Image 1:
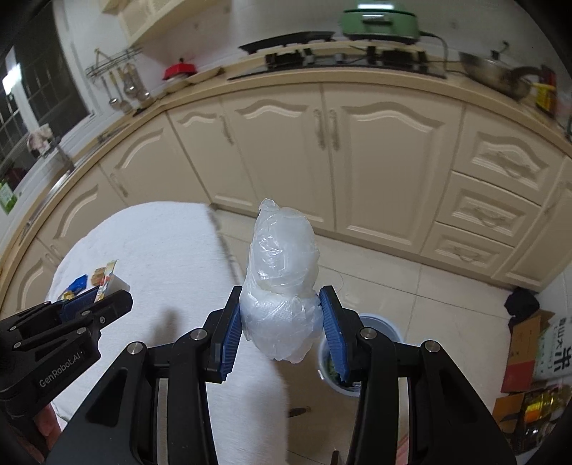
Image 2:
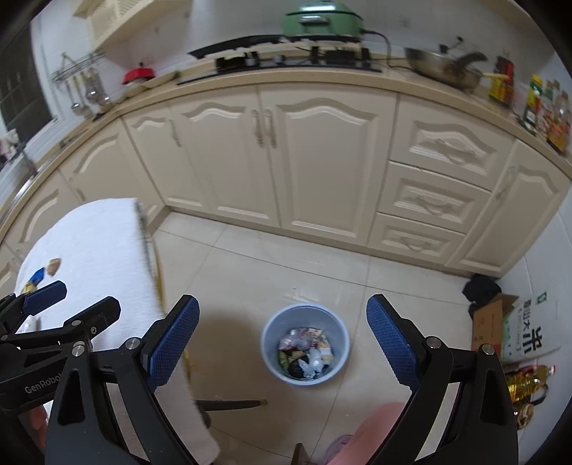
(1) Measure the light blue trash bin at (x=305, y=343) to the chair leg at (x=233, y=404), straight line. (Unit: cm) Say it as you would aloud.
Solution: Thirty-three centimetres.
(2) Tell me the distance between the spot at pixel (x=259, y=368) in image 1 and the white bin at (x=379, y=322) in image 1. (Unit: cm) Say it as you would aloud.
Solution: Fifty-four centimetres.
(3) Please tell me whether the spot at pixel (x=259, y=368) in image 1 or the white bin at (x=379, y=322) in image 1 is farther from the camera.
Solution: The white bin at (x=379, y=322) in image 1.
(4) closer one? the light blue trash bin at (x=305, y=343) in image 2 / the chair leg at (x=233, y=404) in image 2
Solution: The chair leg.
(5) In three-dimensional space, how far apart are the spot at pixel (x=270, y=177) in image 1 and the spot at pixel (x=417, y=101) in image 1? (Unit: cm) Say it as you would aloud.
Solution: Sixty-five centimetres.
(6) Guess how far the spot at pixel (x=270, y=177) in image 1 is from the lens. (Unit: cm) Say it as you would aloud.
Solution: Ninety-two centimetres.
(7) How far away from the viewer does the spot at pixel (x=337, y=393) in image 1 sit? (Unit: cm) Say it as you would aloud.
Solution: Sixty-three centimetres.
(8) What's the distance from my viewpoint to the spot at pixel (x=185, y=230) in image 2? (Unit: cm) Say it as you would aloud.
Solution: One hundred twenty centimetres.
